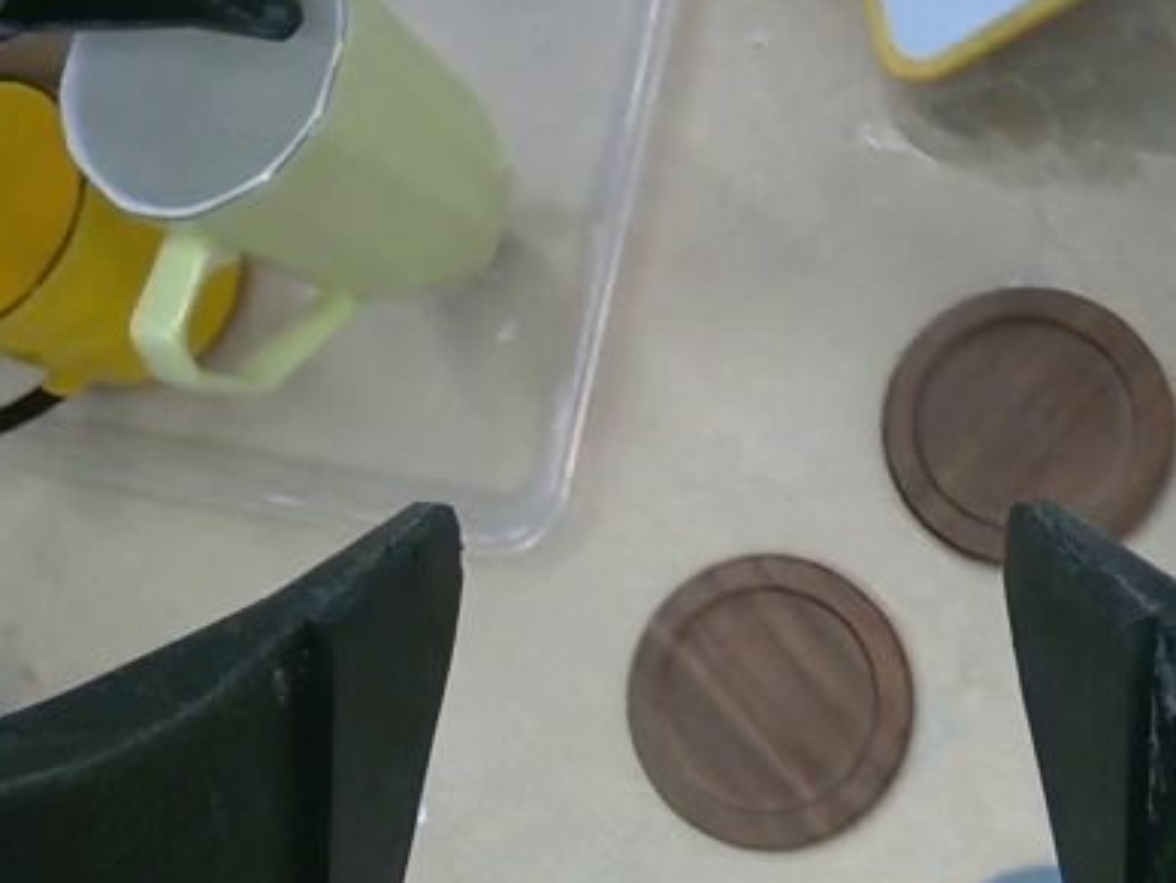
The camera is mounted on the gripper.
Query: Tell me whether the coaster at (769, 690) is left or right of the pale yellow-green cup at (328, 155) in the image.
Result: right
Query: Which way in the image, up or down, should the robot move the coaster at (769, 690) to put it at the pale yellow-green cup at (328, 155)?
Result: up
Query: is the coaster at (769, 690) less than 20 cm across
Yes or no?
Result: yes
